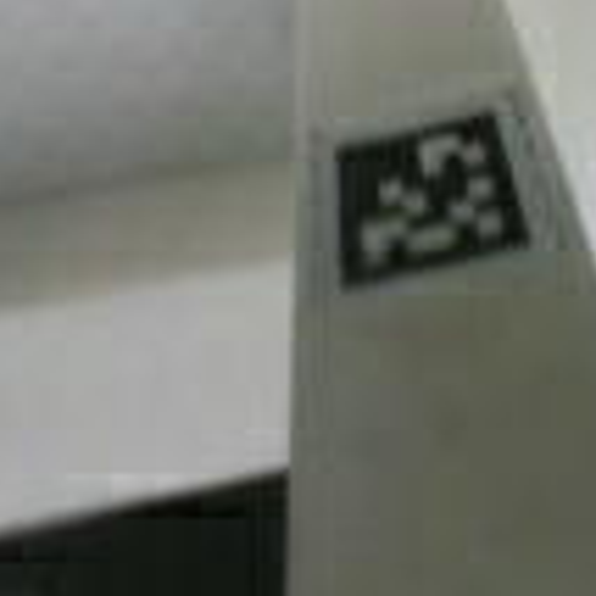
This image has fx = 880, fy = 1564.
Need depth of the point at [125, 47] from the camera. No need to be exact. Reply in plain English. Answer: It's 18cm away.
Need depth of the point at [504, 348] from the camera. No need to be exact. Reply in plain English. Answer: It's 9cm away.
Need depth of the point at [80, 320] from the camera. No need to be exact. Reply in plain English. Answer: It's 17cm away.
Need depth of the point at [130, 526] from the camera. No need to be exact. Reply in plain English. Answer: It's 22cm away.
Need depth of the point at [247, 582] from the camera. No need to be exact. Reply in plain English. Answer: It's 23cm away.
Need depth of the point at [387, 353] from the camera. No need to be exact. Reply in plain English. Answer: It's 9cm away.
